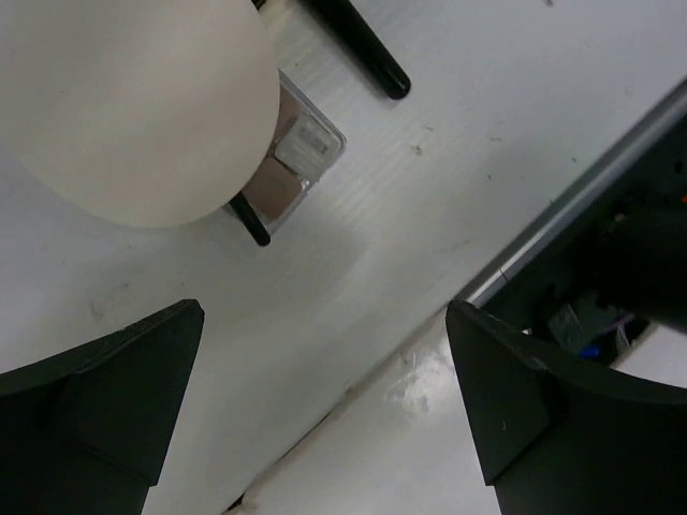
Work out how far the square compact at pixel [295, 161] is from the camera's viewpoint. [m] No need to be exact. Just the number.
0.16
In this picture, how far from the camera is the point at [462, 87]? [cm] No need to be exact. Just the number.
19
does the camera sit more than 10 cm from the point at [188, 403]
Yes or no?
Yes.
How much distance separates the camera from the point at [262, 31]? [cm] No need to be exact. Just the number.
12
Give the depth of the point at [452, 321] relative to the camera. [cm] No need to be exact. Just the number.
14
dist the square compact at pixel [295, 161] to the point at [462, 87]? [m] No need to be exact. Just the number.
0.08
